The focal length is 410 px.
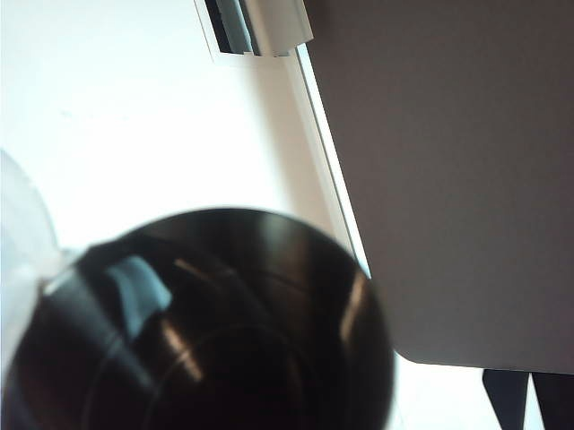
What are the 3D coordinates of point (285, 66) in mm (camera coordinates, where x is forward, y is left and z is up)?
(498, 8, 179)

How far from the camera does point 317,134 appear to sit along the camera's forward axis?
524 millimetres

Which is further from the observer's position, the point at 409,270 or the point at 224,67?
the point at 409,270

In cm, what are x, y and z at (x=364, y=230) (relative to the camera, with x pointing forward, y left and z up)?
(51.3, -9.1, -2.1)

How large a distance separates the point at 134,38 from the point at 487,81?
1.046 feet

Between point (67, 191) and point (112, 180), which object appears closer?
point (67, 191)

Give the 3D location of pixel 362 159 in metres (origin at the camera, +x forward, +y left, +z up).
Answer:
(0.489, -0.085, 0.066)

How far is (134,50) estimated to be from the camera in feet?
1.11

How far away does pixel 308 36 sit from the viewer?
0.46 metres

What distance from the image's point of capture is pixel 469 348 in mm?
466

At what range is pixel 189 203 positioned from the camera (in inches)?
13.91

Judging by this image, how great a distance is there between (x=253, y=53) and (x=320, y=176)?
6.48 inches

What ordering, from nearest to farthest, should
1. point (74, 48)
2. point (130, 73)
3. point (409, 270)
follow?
point (74, 48) → point (130, 73) → point (409, 270)

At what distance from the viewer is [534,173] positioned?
0.38 metres

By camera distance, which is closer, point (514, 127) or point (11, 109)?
point (11, 109)

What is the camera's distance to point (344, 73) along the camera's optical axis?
0.47 m

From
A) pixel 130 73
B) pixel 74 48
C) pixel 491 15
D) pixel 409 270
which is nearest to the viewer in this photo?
pixel 74 48

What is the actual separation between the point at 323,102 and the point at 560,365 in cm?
38.2

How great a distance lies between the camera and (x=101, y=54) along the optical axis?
31.5 centimetres

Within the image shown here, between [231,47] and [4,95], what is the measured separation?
9.10 inches

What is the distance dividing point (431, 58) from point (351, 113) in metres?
0.11

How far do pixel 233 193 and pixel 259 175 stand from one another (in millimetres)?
45

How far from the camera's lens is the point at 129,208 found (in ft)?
1.02
